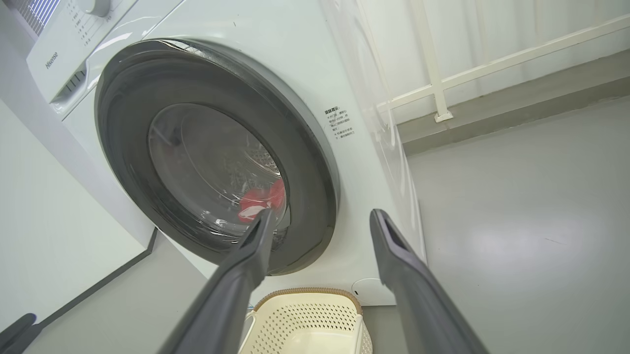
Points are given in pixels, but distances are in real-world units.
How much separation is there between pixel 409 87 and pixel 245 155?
0.893 metres

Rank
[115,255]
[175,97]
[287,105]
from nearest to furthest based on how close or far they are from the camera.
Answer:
[287,105]
[175,97]
[115,255]

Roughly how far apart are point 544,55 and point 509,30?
162 mm

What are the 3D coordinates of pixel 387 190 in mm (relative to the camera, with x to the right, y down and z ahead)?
(118, 22, 386)

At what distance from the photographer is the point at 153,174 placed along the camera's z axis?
51.0 cm

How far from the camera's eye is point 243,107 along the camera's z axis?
0.332 m

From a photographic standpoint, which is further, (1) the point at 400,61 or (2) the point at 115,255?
(2) the point at 115,255

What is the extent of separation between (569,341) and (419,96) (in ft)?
3.035

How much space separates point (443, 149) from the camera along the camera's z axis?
102.5 centimetres

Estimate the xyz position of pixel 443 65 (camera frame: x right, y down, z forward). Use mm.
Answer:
(566, -485, 1031)

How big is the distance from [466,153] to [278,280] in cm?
84.1

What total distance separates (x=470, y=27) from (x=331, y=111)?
989 mm

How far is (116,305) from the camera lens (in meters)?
1.221

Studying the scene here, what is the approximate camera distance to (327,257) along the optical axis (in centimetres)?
51.1

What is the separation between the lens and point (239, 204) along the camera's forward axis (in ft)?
1.993

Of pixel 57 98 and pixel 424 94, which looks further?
pixel 424 94

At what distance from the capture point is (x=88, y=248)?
1.412 meters

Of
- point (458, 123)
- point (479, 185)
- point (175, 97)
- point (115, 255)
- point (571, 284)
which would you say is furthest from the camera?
point (115, 255)

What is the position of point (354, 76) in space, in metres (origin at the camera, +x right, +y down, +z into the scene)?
(0.059, -0.144, 0.347)

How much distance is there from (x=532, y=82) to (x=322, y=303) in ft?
4.056

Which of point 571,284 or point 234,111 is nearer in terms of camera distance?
point 234,111

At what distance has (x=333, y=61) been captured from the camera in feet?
0.996

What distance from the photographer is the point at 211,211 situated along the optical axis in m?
0.571
